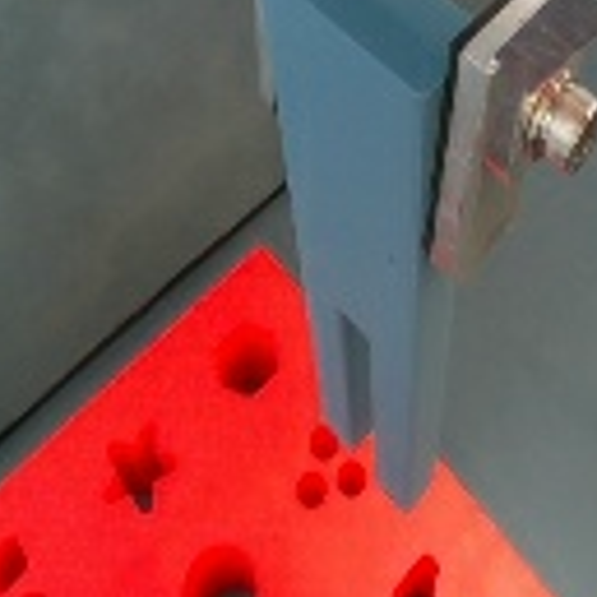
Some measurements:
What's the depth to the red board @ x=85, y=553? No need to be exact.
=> 350 mm
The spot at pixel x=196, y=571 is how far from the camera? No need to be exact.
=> 352 mm
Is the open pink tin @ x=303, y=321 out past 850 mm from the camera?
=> The camera can't see the open pink tin from here.
